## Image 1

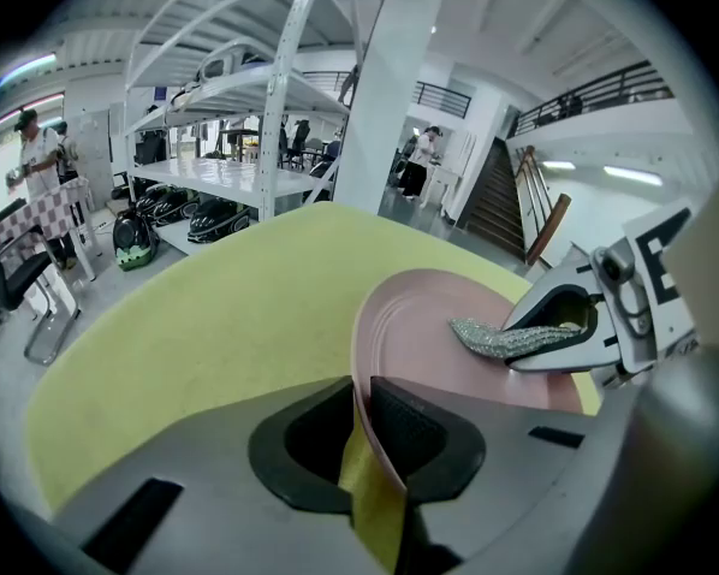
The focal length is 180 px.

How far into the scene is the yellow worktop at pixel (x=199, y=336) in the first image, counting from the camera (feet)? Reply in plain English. Somewhere near 0.4 ft.
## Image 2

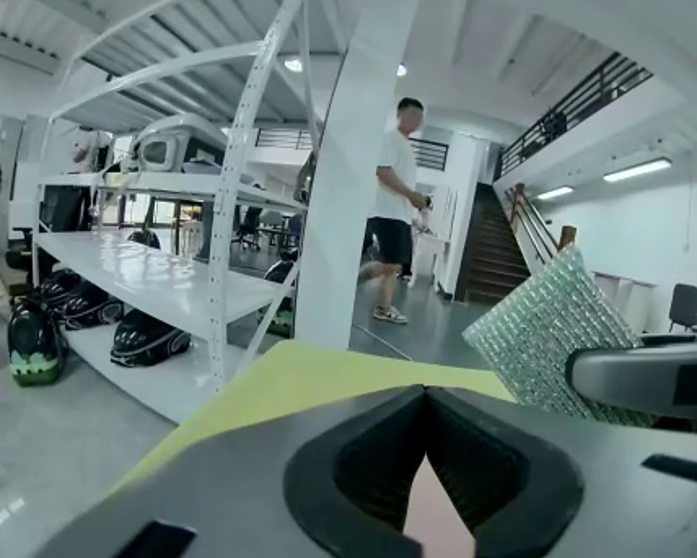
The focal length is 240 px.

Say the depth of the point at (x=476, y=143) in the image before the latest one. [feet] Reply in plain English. About 6.7 ft from the camera.
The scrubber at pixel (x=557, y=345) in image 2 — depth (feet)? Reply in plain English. About 0.3 ft.
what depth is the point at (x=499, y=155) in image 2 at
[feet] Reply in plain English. That's 15.8 ft.
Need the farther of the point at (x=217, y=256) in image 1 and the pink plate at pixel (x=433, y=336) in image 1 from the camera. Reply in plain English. It would be the point at (x=217, y=256) in image 1.
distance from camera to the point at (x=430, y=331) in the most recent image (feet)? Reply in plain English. Roughly 6.5 ft.
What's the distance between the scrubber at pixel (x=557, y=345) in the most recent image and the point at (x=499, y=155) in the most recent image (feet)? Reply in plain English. My estimate is 21.8 ft.
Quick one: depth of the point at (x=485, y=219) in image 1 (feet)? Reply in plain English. Maybe 8.0 ft.
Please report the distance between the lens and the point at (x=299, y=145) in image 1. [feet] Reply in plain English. Approximately 11.2 ft.
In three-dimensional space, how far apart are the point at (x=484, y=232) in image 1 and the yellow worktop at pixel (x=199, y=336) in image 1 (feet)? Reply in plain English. About 10.4 ft, straight-line.
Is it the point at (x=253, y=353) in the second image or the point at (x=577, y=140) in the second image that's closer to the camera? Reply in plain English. the point at (x=253, y=353) in the second image
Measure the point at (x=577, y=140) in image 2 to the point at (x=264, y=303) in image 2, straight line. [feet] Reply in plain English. About 13.1 ft.
